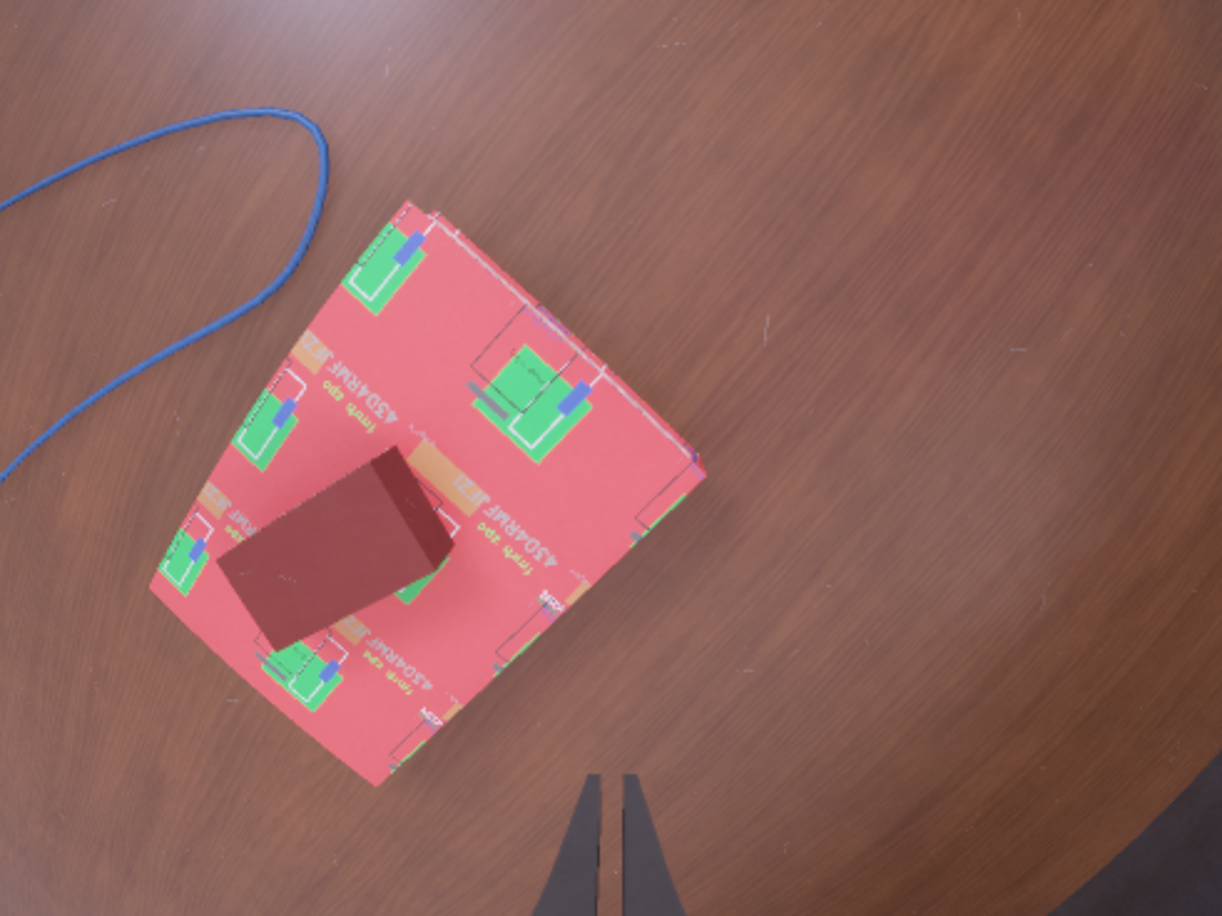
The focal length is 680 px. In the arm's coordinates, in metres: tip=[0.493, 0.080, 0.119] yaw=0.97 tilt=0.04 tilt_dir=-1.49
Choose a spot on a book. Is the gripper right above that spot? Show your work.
Book: pixel (481, 461)
Where the gripper would land: (628, 541)
Error right in the image ≈ -0.046 m
Error up in the image ≈ 0.035 m
Image right, in the arm's axes = (cos(yaw), sin(yaw)) = (cos(0.97), sin(0.97)) = (0.565, 0.825)
Image up, in the arm's axes = (-sin(yaw), cos(yaw)) = (-0.825, 0.565)
Move = error right × image right + error up × image up = -0.046 × (0.565, 0.825) + 0.035 × (-0.825, 0.565) = (-0.055, -0.018) m
New position = tip + move = (0.493, 0.080) + (-0.055, -0.018) = (0.438, 0.062) m
Length of the move = √((-0.055)² + (-0.018)²) = 0.058 m
Lined up (within 0.02 m)? 0.058 ≥ 0.02, so no
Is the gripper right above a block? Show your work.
Block: pixel (339, 551)
Where the gripper would land: (628, 541)
Error right in the image ≈ -0.085 m
Error up in the image ≈ 0.013 m
Image right, in the arm's axes = (cos(yaw), sin(yaw)) = (cos(0.97), sin(0.97)) = (0.565, 0.825)
Image up, in the arm's axes = (-sin(yaw), cos(yaw)) = (-0.825, 0.565)
Move = error right × image right + error up × image up = -0.085 × (0.565, 0.825) + 0.013 × (-0.825, 0.565) = (-0.059, -0.063) m
New position = tip + move = (0.493, 0.080) + (-0.059, -0.063) = (0.434, 0.017) m
Length of the move = √((-0.059)² + (-0.063)²) = 0.086 m
Lined up (within 0.02 m)? 0.086 ≥ 0.02, so no
